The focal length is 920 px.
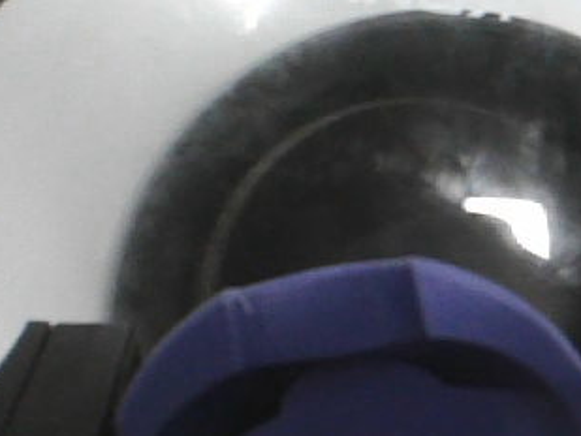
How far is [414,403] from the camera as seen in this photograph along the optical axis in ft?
0.32

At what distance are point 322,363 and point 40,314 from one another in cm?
23.8

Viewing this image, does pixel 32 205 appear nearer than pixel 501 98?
No

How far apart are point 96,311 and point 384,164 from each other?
11.3 centimetres

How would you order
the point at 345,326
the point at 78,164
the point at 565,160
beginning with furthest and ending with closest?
the point at 78,164 > the point at 565,160 > the point at 345,326

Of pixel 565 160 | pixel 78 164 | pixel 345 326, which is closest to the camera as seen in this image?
pixel 345 326

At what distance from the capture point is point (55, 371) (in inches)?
4.10

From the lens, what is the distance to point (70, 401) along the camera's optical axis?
0.10 meters

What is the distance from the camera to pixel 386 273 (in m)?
0.09

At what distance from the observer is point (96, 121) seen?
31.7 centimetres

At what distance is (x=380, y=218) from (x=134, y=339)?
17.1cm

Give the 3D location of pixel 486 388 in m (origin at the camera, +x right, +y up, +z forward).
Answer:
(0.021, -0.018, 0.097)

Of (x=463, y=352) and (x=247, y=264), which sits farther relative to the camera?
(x=247, y=264)

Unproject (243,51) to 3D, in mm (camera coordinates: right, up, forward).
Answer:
(-16, 56, 312)

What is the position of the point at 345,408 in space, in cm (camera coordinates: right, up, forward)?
(0.6, -2.0, 9.9)

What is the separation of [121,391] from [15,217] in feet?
0.75

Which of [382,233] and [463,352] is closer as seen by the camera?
[463,352]

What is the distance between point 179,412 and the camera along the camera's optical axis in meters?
0.10

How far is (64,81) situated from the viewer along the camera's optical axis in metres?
0.32

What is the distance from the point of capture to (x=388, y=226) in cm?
27.5

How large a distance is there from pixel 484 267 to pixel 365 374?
177 mm

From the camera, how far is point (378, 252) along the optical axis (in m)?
0.28
